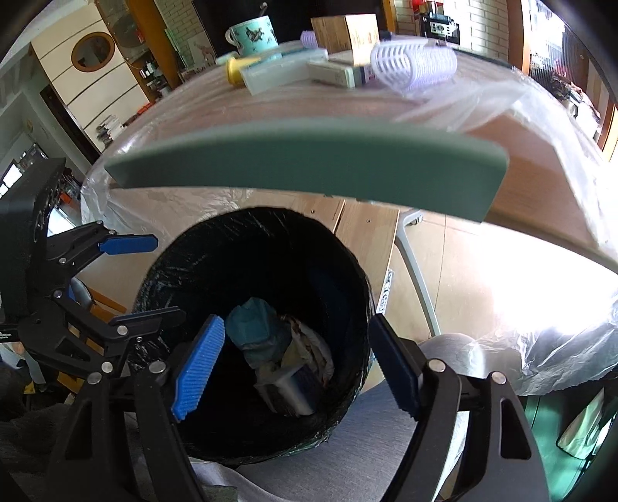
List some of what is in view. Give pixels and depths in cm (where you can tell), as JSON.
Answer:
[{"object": "medicine box", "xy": [287, 386], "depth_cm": 23.4}, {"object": "lilac roller", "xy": [413, 62]}, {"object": "yellow-capped bottle", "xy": [235, 70], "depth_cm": 18.4}, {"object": "teal mug", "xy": [253, 37]}]

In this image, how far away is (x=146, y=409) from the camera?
0.050m

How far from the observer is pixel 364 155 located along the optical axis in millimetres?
84

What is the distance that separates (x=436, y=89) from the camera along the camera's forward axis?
12.0 cm

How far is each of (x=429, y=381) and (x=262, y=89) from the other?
0.756 feet

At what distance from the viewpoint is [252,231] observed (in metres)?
0.248

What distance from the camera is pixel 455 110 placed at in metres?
0.099

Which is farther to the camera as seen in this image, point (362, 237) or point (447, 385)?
point (362, 237)

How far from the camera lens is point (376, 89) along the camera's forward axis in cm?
13.1

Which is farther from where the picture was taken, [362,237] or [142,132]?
[362,237]

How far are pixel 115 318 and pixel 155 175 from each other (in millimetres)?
106

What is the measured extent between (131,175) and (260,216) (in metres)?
0.133

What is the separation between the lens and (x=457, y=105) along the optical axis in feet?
0.337

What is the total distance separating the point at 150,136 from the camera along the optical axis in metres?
0.200

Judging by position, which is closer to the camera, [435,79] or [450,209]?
[450,209]

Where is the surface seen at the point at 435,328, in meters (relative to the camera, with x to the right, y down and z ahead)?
(0.449, 0.221, 0.661)

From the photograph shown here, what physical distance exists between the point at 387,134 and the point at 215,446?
8.79 inches

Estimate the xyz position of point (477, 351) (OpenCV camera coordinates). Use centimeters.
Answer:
(22.2, 11.3, 21.5)
